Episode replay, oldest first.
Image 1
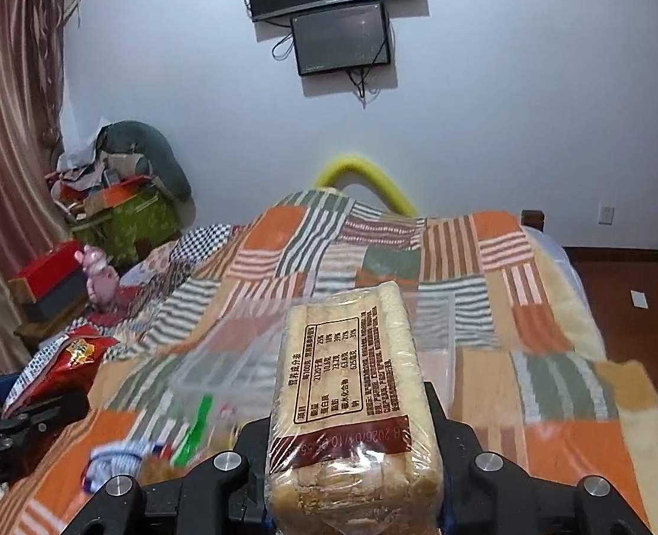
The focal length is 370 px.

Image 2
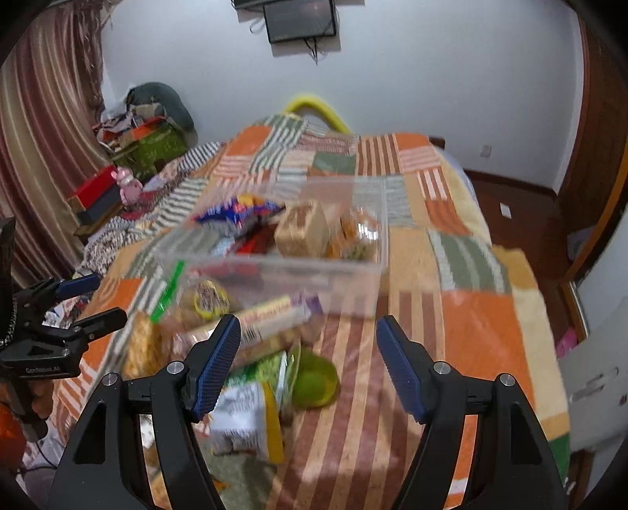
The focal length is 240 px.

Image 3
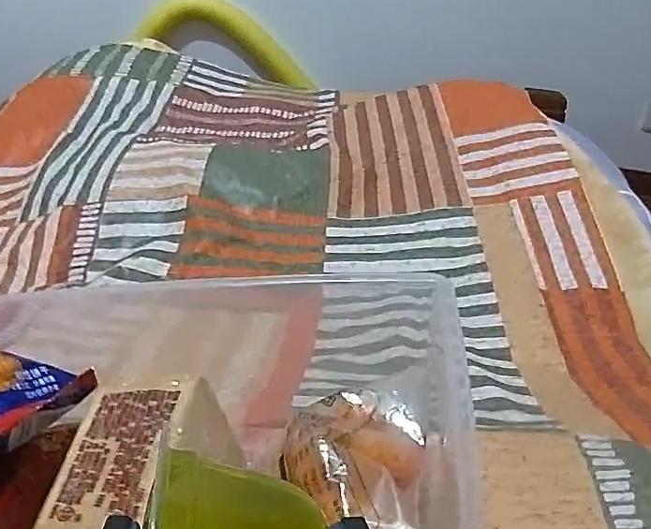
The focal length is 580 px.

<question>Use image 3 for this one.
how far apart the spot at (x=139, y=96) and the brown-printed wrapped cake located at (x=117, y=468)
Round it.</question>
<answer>They're about 2 ft apart.</answer>
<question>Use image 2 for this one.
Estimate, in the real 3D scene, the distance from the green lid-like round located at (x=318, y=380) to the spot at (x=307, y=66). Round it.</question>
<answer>Just about 5 ft.</answer>
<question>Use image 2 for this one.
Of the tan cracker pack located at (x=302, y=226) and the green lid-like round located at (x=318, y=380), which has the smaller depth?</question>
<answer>That's the green lid-like round.</answer>
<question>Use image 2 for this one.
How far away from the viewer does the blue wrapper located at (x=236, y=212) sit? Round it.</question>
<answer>1 ft, roughly.</answer>
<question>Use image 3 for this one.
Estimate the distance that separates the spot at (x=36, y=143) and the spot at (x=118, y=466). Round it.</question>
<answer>Close to 2 ft.</answer>
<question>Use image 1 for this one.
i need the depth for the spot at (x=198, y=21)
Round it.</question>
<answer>Its depth is about 5 ft.</answer>
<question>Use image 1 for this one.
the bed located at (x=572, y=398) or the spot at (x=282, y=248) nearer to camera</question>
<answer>It's the bed located at (x=572, y=398).</answer>
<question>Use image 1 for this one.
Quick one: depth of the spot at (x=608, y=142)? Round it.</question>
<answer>I'd estimate 4 ft.</answer>
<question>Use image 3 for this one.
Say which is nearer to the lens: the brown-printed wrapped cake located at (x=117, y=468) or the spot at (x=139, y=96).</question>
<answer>The closer one is the brown-printed wrapped cake located at (x=117, y=468).</answer>
